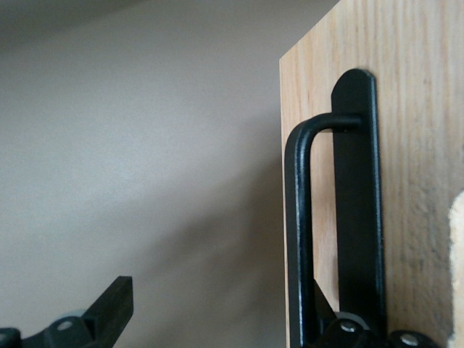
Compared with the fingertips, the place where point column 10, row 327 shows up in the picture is lower.
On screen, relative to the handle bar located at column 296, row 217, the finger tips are lower.
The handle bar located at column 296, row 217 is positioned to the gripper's right.
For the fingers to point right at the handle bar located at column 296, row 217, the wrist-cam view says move up.
